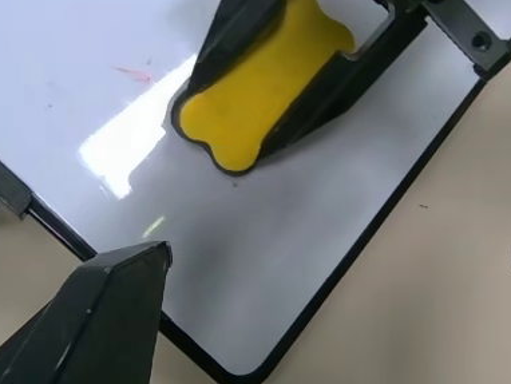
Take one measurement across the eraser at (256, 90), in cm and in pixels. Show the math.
Physical size: about 5.9 cm
Opposite edges: (207, 145), (325, 15)
Size in the image = sqrt((325 - 207)^2 + (145 - 15)^2) = 176 px
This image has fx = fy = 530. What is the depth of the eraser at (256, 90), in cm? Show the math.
Depth = focal length * physical size / size in the image = 530 * 5.9 / 176 = 17.8 cm
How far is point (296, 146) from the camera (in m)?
0.195
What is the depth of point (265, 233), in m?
0.185
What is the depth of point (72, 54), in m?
0.174
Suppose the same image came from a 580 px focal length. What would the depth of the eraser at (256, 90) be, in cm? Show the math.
Depth = focal length * physical size / size in the image = 580 * 5.9 / 176 = 19.4 cm
